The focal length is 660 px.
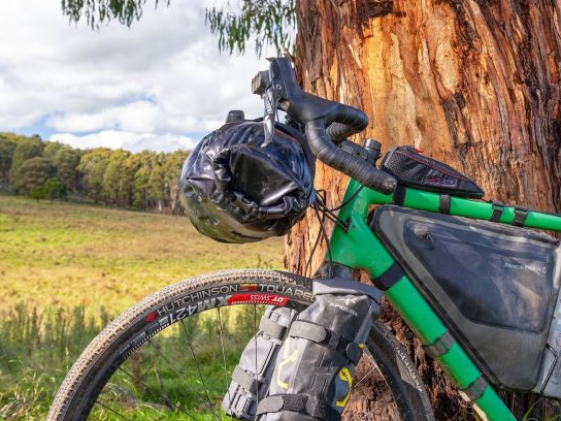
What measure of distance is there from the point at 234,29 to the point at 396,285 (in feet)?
18.7

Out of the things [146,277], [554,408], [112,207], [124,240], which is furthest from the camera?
[112,207]

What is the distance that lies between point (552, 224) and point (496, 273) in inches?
10.6

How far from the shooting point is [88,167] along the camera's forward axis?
232 feet

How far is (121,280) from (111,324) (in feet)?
73.2

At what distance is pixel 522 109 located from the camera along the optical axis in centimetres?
241

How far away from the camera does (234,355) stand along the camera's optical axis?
12.9 feet

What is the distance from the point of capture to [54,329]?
7207mm

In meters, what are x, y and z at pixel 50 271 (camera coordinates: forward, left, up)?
(24.56, 8.41, -2.25)

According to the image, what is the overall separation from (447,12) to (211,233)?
134 cm

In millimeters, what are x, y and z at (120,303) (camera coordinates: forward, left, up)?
(16300, 3910, -2286)

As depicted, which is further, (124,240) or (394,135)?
(124,240)

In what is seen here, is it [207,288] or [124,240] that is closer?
[207,288]

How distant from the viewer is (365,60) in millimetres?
2541

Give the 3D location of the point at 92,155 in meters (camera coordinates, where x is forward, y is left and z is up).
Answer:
(72.78, 20.32, 5.95)

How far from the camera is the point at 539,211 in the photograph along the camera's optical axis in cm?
229

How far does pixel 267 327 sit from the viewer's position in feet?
6.04

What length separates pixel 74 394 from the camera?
5.60 ft

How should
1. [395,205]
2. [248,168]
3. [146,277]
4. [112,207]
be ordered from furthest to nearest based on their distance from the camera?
[112,207] > [146,277] > [395,205] > [248,168]

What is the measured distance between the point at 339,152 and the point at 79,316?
21.7 feet

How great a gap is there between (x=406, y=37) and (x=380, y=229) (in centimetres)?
94

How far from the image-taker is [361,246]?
185 centimetres

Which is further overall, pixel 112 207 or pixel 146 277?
pixel 112 207
